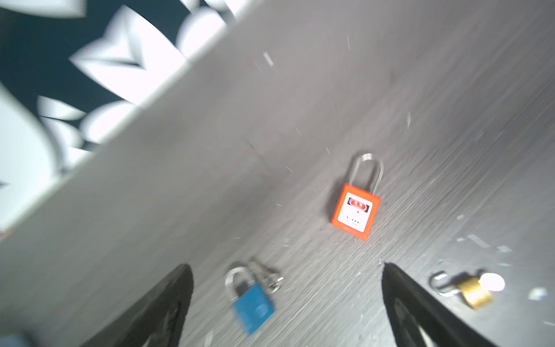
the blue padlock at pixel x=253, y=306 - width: 3.8 cm
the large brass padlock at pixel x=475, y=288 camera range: 18.3 cm
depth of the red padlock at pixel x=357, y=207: 21.0 cm
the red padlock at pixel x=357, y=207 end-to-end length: 9.3 cm
